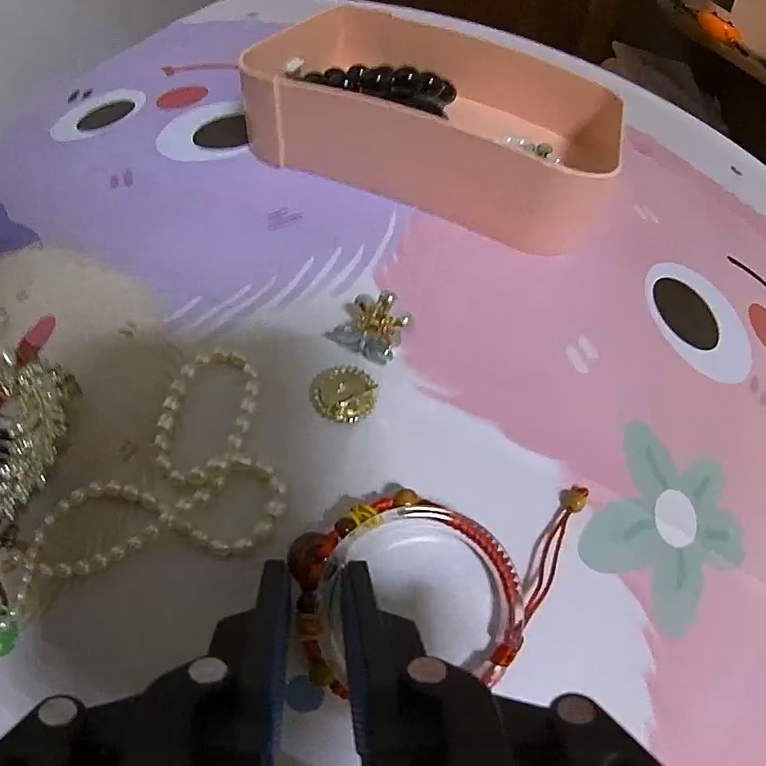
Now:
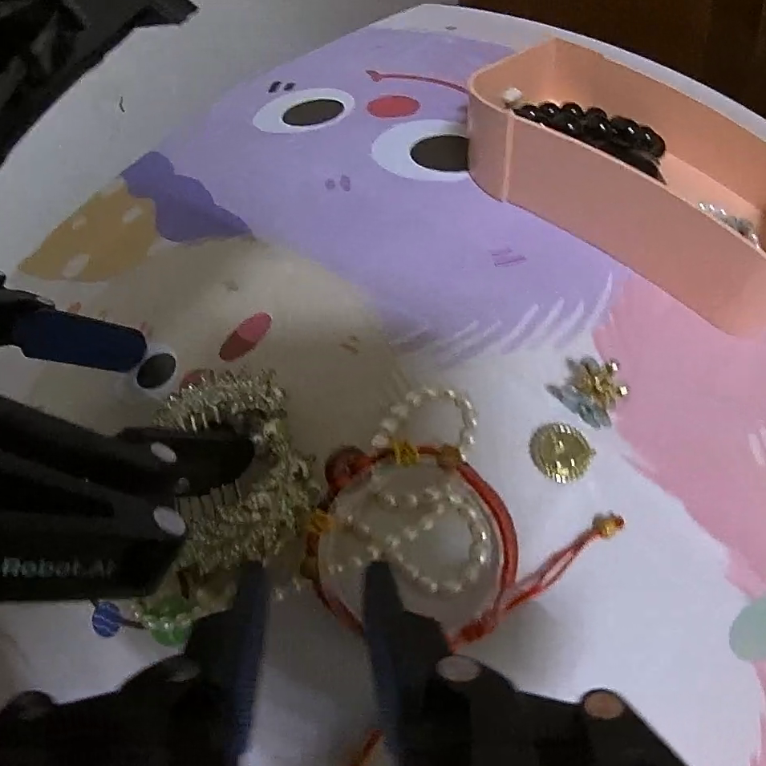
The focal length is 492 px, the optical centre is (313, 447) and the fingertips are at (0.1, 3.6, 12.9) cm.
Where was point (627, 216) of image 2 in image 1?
[409, 159]
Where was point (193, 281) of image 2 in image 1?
out of view
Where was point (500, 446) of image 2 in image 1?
[281, 399]
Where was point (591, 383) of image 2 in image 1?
[367, 319]
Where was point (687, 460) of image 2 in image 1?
[493, 380]
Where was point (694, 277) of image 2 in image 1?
[486, 204]
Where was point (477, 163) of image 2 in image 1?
[255, 135]
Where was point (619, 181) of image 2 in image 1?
[397, 126]
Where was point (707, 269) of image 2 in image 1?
[501, 195]
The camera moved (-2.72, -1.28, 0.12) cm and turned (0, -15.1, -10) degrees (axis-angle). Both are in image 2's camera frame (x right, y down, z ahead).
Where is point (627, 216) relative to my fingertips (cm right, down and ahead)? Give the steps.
In image 1: (409, 159)
Lens distortion: too large to triangulate
Estimated depth ≈ 15.2 cm
Right of the camera ≈ 12.7 cm
Down from the camera ≈ -9.3 cm
Offset = (right, down, depth) − fingertips = (12.7, -9.3, 15.2) − (0.1, 3.6, 12.9) = (12.6, -12.9, 2.3) cm
Between the fingers? no
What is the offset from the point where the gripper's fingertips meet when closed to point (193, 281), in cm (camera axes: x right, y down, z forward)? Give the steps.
In image 1: out of view, so can't triangulate
Estimated depth ≈ 21.0 cm
Right of the camera ≈ -5.4 cm
Down from the camera ≈ -7.6 cm
Offset = (right, down, depth) − fingertips = (-5.4, -7.6, 21.0) − (0.1, 3.6, 12.9) = (-5.5, -11.2, 8.1) cm
Between the fingers? no
